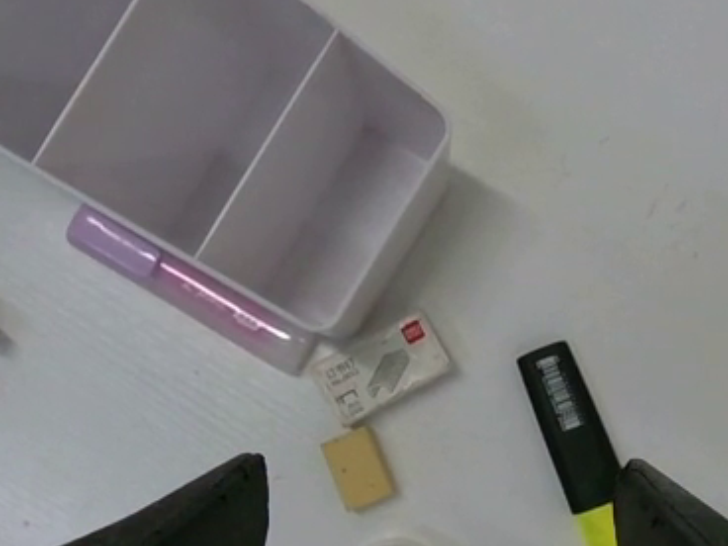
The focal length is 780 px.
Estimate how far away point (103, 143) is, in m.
0.260
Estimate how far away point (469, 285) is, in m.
0.351
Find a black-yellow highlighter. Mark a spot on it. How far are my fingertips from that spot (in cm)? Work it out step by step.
Where the fingertips would meet: at (437, 474), depth ≈ 14.9 cm
Black-yellow highlighter: at (570, 448), depth ≈ 33.5 cm
Forward = object depth - fingertip depth = 33.5 - 14.9 = 18.6 cm
Right of the fingertips ≈ 5.0 cm
Down from the fingertips ≈ 1.3 cm
Straight-line distance = √(forward² + right² + down²) = √(18.6² + 5.0² + 1.3²) = 19.3 cm
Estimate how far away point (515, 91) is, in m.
0.354
